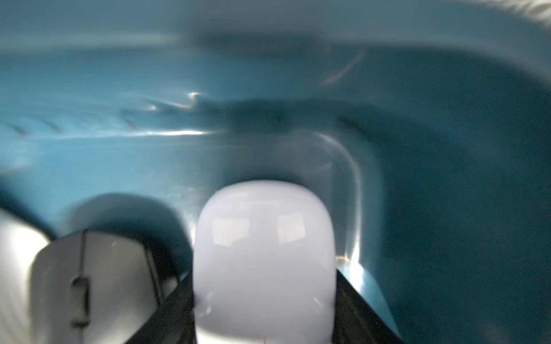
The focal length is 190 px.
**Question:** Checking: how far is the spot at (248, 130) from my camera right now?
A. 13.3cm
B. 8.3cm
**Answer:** B. 8.3cm

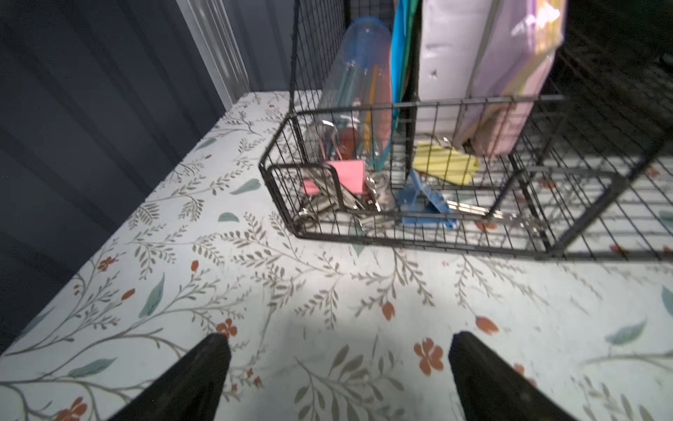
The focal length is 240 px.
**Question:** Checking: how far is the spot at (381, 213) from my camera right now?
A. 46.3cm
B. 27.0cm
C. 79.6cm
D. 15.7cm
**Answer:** D. 15.7cm

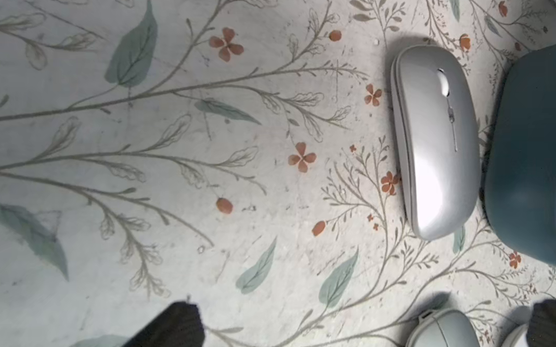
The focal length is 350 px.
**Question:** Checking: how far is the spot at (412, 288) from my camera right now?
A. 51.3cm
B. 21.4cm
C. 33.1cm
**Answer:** B. 21.4cm

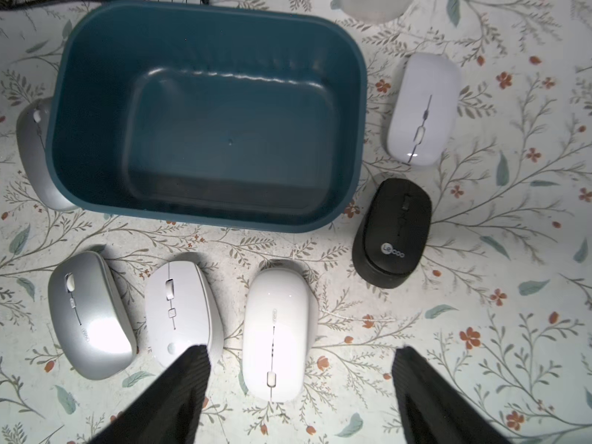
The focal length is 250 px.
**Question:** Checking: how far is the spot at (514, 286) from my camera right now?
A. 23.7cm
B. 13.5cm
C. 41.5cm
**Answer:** A. 23.7cm

